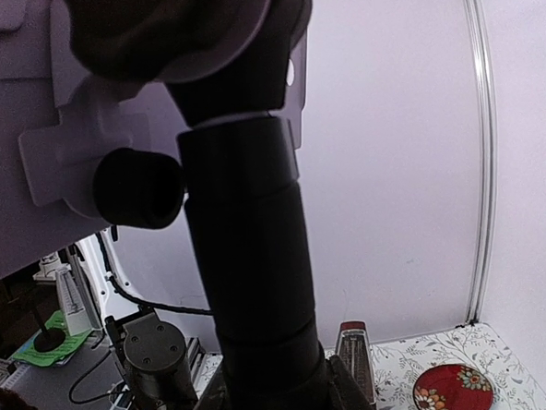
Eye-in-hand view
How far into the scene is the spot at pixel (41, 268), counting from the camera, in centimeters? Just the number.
111.8
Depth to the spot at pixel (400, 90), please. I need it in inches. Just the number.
22.9
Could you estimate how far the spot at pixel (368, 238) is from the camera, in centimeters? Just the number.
66.2
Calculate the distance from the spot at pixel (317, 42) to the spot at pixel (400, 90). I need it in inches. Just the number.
7.7
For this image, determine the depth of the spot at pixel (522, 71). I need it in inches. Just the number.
16.8
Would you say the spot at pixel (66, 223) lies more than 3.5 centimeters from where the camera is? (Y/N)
Y.
